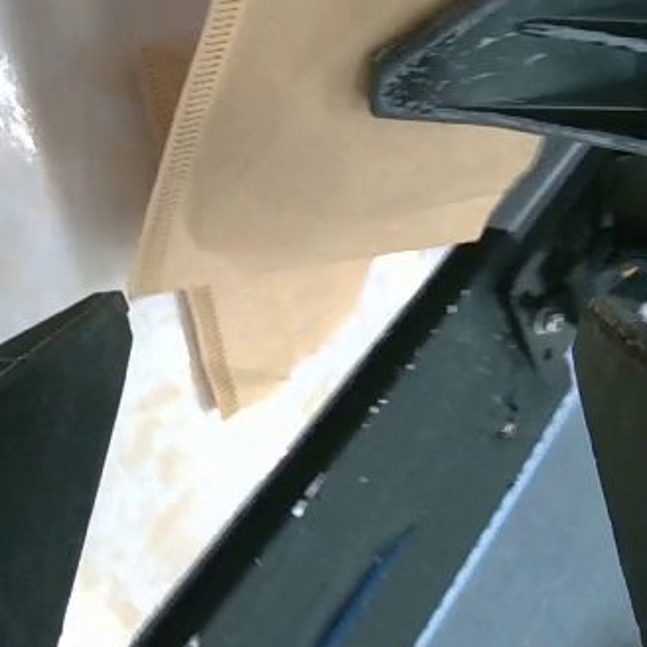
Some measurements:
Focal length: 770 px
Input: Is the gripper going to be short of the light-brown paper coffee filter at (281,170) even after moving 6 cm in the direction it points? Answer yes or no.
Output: No.
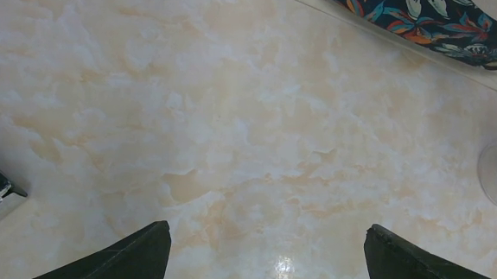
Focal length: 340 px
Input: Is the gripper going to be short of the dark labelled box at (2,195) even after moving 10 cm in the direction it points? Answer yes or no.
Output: No.
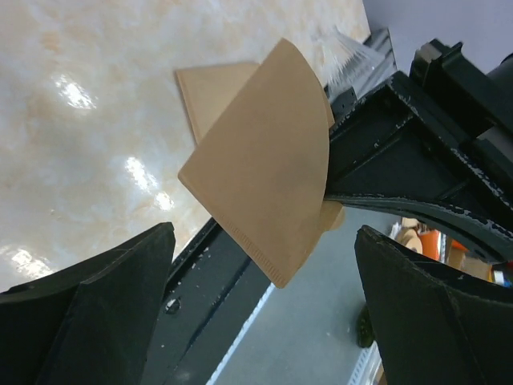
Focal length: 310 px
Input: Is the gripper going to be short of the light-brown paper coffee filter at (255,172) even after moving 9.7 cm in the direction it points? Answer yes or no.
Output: No.
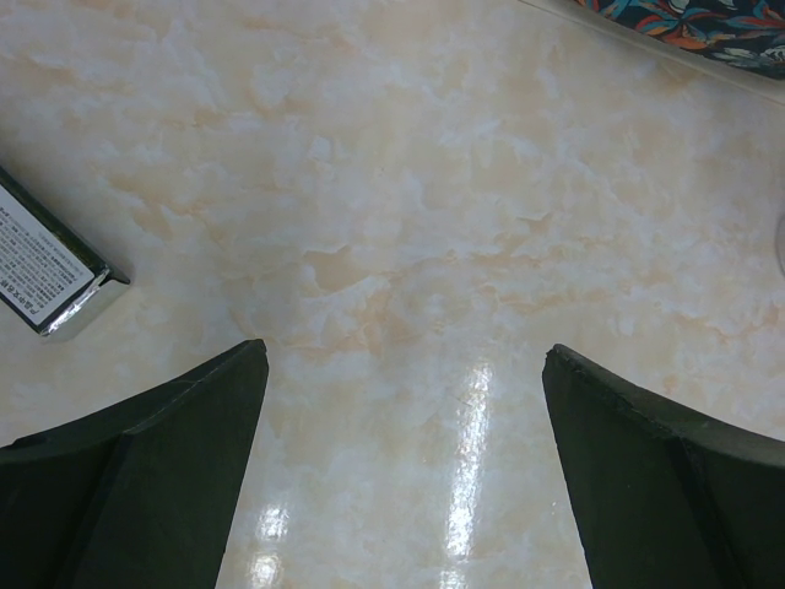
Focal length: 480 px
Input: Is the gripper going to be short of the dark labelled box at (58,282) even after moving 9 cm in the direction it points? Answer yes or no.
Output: No.
